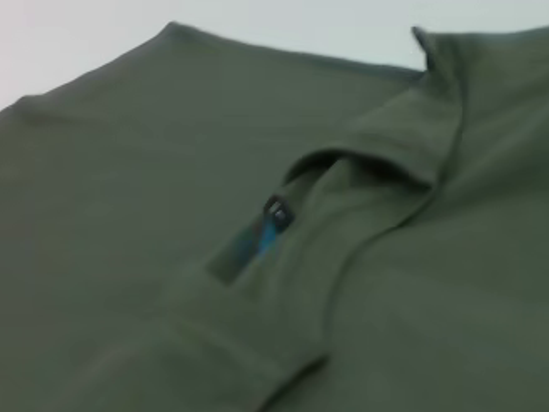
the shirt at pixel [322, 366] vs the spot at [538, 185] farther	The spot at [538, 185]
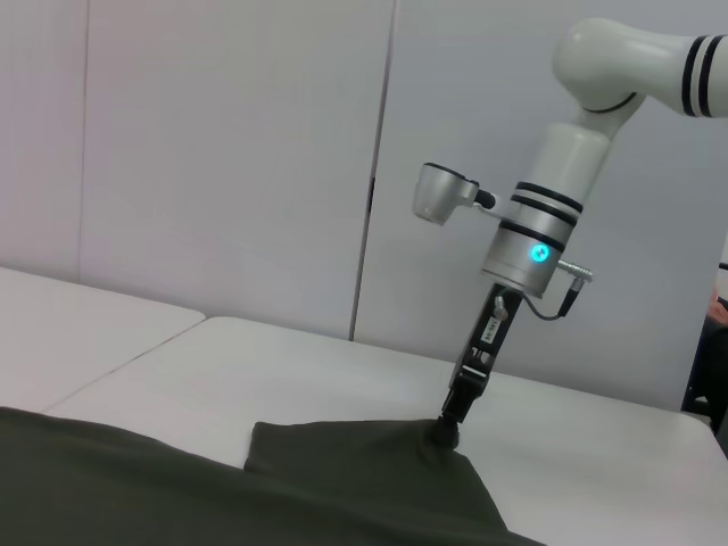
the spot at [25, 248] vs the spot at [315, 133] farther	The spot at [25, 248]
